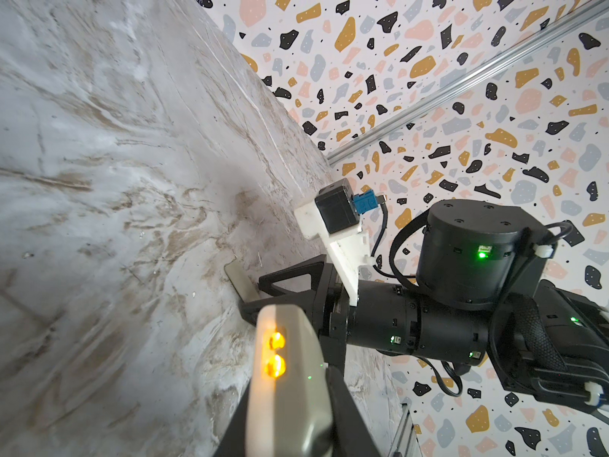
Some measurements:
1. Compute the depth of point [169, 210] in camera coordinates.
A) 8.4 in B) 16.0 in
A)
2. Guess how far point [46, 386] is from the lens.
A) 4.4 in B) 2.2 in C) 3.1 in
A)
3. please estimate depth for point [72, 377]
A) 4.8 in B) 2.7 in
A)
